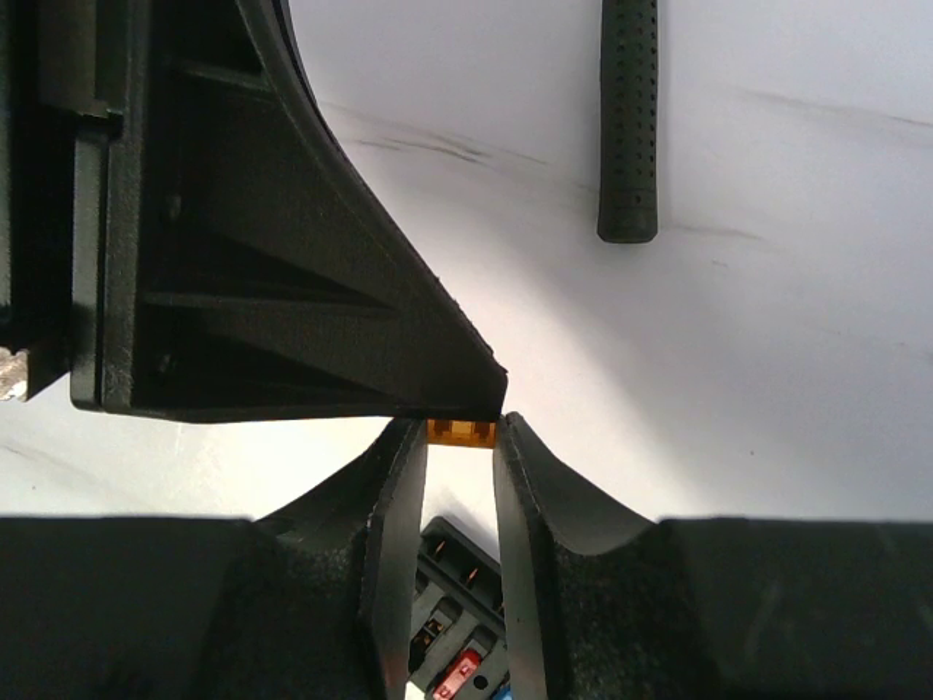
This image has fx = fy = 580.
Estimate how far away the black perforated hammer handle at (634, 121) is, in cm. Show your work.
Actual span ≈ 1.9 cm
Opposite edges: (601, 121), (656, 121)
Apparent span = 656 − 601 = 55 px
Depth = focal length × actual span ÷ apparent span = 580 × 1.9 ÷ 55 = 20.0 cm
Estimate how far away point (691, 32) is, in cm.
20.3
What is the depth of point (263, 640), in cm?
4.0
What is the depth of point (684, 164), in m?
0.204
